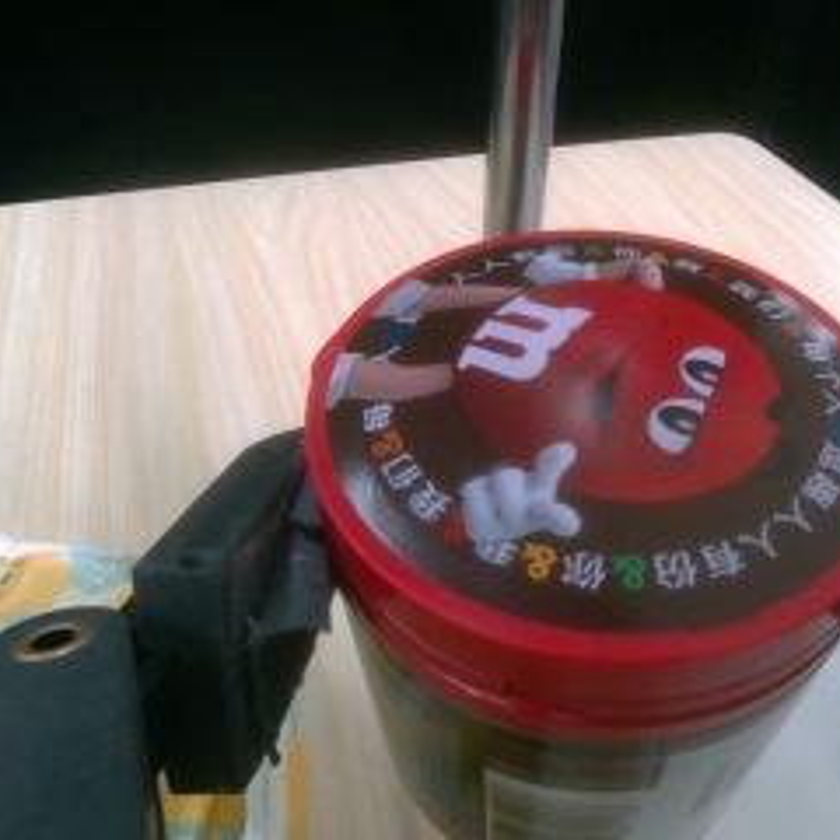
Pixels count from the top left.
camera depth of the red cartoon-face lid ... 0.077 m.
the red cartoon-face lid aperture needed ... 0.035 m.
